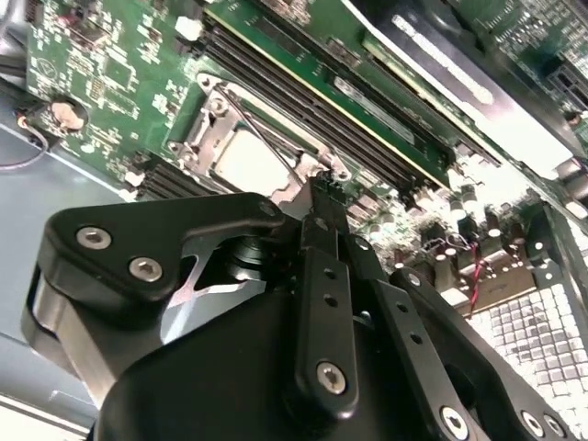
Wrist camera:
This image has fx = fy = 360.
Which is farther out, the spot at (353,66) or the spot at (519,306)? spot at (519,306)
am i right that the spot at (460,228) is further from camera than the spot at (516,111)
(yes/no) Yes
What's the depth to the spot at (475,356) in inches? 3.6
